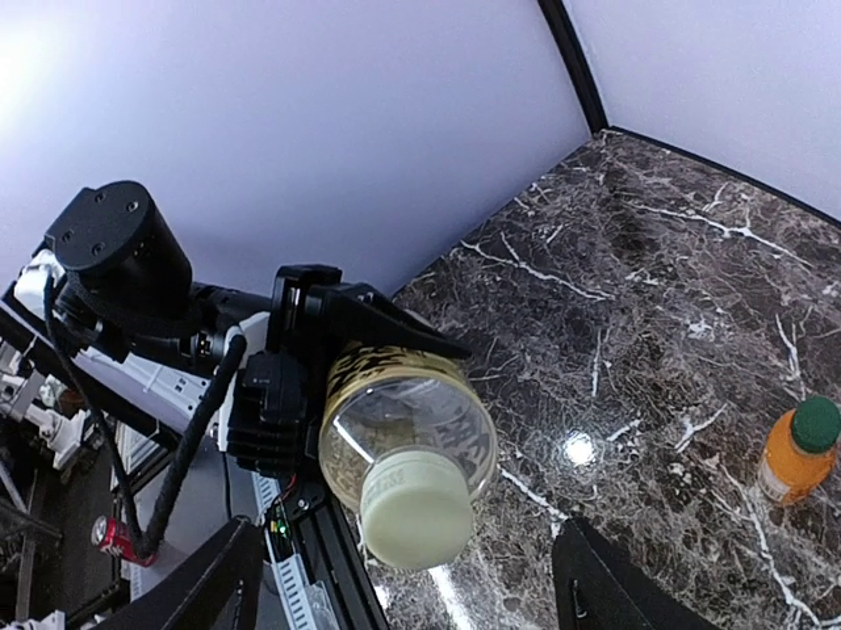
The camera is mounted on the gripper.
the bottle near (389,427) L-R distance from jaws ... left: 0.007 metres
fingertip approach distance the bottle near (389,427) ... 0.054 metres
